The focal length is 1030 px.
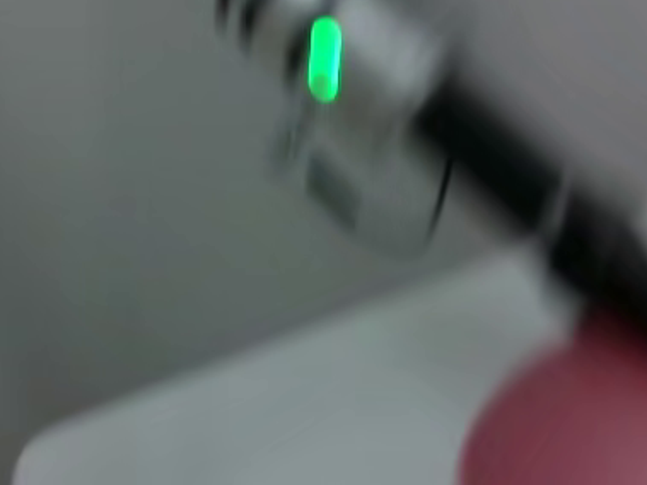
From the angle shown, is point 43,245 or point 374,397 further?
point 43,245

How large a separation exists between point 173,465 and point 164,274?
0.44 metres

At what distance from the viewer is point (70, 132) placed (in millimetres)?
1020

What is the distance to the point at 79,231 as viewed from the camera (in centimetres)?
106.7

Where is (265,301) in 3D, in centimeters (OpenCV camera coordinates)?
(-6.2, 6.3, 110.4)

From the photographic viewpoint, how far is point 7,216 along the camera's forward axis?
105.6cm

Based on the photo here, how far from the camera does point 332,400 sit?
0.69 metres

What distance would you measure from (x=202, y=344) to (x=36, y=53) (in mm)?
357

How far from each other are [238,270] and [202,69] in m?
0.22

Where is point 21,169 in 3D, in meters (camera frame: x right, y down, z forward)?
(-0.307, -0.074, 1.035)

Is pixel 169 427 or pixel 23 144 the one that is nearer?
pixel 169 427

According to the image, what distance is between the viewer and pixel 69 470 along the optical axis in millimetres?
702

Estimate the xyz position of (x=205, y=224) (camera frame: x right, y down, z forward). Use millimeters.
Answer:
(-122, -19, 1065)

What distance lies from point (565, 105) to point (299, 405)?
42.1 cm

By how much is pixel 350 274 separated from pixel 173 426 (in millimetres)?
409

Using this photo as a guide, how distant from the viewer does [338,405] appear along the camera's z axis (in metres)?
0.68

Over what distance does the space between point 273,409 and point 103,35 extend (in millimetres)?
452

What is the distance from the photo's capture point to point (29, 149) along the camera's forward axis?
1027 mm

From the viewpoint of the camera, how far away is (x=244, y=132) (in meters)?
1.02

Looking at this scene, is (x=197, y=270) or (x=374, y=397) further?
(x=197, y=270)

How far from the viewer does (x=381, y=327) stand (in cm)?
77.3
